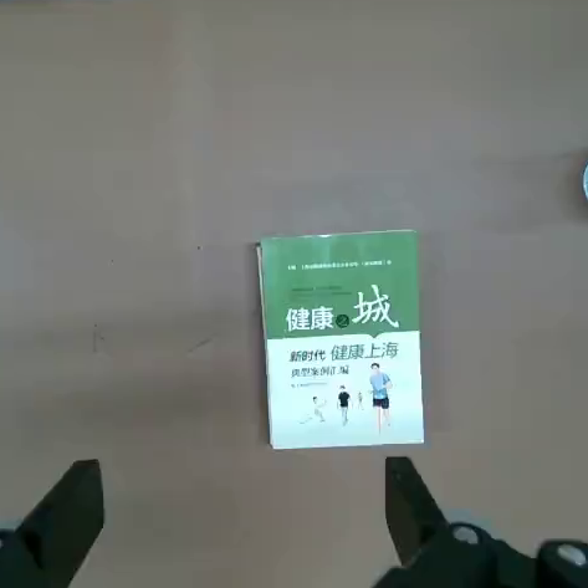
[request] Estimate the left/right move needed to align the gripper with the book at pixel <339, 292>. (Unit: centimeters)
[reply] right 8.1 centimetres
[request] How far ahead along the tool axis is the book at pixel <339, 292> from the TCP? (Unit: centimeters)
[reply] 38.6 centimetres
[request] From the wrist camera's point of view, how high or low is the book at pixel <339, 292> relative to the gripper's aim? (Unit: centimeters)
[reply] up 0.9 centimetres
